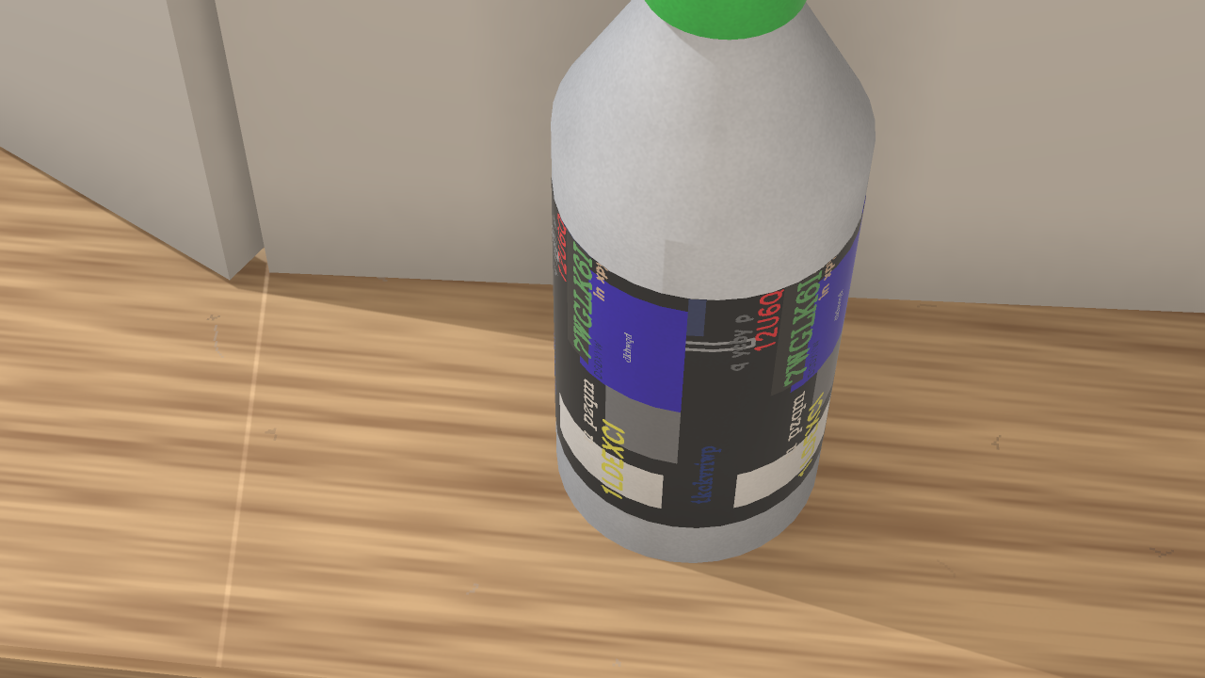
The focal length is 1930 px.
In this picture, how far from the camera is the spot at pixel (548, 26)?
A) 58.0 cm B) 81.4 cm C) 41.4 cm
C)
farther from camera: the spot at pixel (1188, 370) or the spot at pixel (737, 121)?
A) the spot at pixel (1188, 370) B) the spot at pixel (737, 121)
A)
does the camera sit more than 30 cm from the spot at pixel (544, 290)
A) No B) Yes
B)
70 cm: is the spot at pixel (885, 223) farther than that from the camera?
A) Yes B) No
B)
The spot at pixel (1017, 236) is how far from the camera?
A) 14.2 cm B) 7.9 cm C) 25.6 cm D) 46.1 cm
D)
